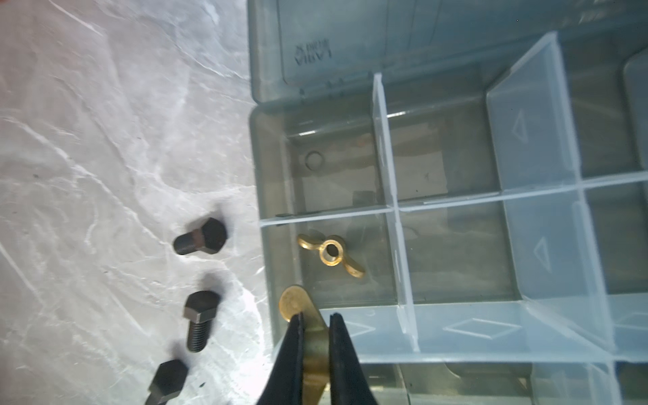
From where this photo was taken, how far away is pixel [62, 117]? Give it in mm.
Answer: 234 millimeters
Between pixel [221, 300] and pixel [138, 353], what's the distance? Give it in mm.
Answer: 99 millimeters
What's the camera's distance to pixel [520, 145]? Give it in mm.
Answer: 122 millimeters
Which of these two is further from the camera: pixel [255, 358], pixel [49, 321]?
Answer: pixel [49, 321]
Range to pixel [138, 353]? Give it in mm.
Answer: 207 millimeters
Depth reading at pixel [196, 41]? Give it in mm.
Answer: 202 millimeters
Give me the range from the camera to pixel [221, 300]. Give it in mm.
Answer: 191 millimeters
